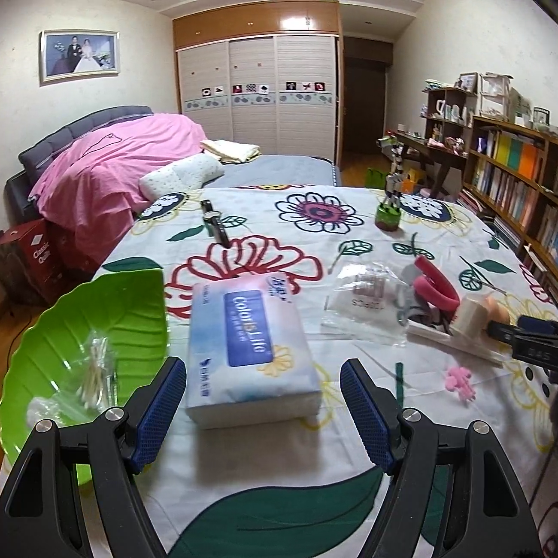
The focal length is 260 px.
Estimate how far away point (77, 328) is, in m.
0.242
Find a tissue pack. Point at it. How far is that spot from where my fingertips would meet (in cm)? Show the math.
Where the fingertips would meet: pixel (261, 360), depth ≈ 13.1 cm
Tissue pack: pixel (250, 365), depth ≈ 17.0 cm
Forward = object depth - fingertip depth = 17.0 - 13.1 = 3.9 cm
Right of the fingertips ≈ -0.7 cm
Down from the fingertips ≈ 1.4 cm
Total distance = √(forward² + right² + down²) = √(3.9² + (-0.7)² + 1.4²) = 4.2 cm
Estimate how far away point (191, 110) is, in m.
3.172
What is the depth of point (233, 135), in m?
3.346
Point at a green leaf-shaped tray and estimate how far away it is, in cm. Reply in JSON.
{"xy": [123, 304], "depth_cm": 26.8}
